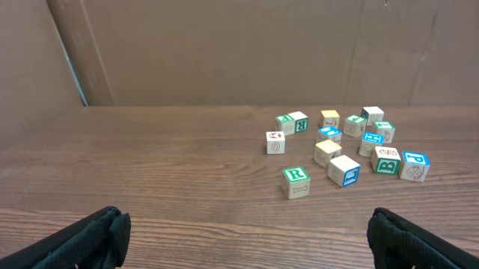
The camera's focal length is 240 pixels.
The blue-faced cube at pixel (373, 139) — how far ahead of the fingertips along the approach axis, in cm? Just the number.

28.2

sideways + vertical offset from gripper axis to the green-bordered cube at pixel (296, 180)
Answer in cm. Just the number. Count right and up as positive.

[7.5, -12.2]

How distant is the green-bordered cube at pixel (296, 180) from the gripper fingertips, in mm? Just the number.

239

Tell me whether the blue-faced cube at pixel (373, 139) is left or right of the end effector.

right

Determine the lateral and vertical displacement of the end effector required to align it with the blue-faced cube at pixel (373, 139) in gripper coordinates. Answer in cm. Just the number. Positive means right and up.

[21.7, -10.8]

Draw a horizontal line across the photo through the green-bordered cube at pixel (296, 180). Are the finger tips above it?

no

